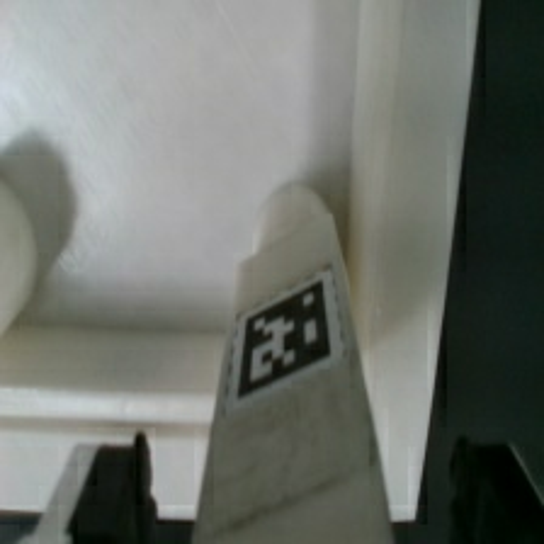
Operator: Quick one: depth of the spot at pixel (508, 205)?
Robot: I'd say 145 mm.
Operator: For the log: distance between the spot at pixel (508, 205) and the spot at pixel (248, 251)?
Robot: Close to 98 mm.
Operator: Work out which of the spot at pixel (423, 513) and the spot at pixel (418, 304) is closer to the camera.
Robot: Closer: the spot at pixel (418, 304)
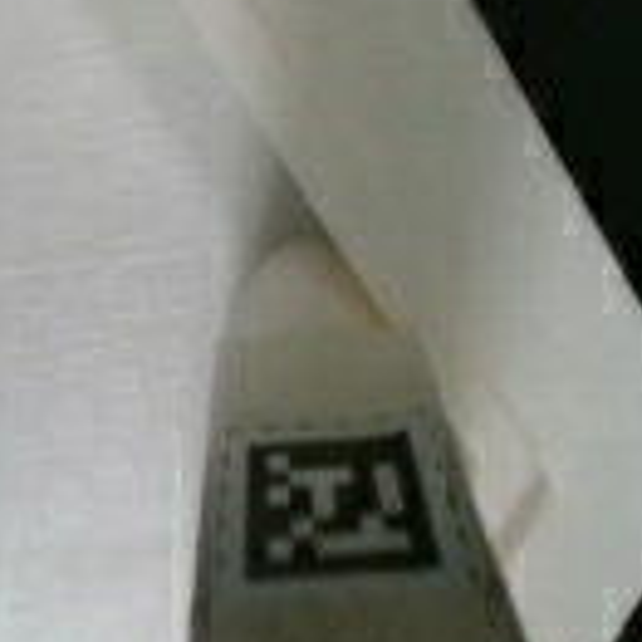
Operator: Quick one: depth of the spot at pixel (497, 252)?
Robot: I'd say 118 mm.
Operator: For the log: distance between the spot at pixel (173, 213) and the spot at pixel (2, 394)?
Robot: Close to 39 mm.
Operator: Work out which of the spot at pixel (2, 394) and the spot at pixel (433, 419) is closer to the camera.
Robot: Closer: the spot at pixel (433, 419)
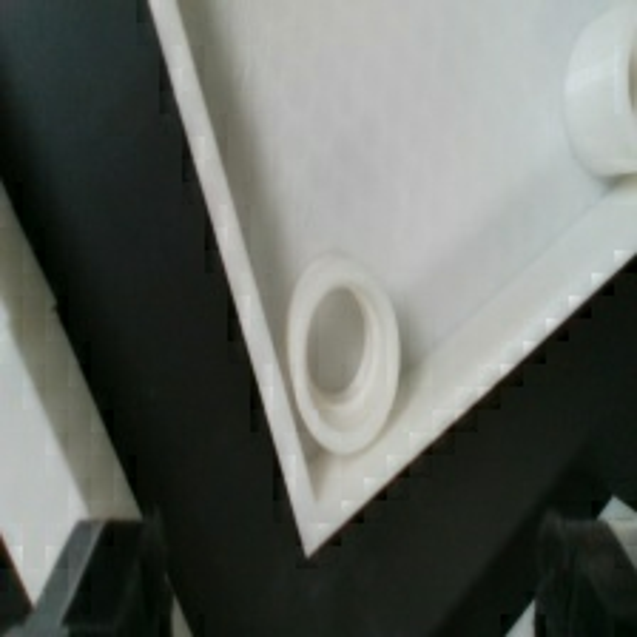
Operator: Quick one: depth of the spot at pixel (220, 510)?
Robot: I'd say 159 mm.
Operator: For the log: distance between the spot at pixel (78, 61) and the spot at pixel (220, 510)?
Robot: Close to 95 mm.
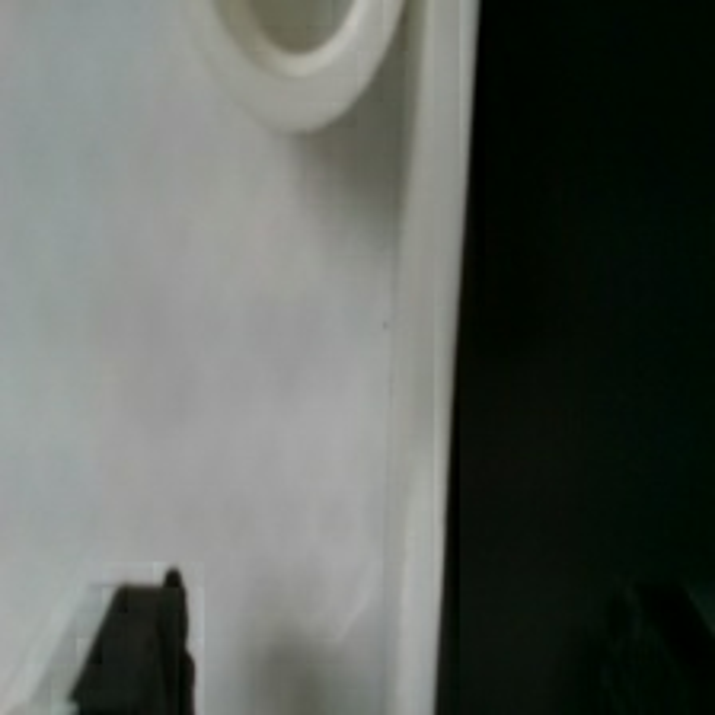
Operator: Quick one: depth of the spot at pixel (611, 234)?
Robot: I'd say 94 mm.
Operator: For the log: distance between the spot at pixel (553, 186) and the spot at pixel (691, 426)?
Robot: Close to 41 mm.
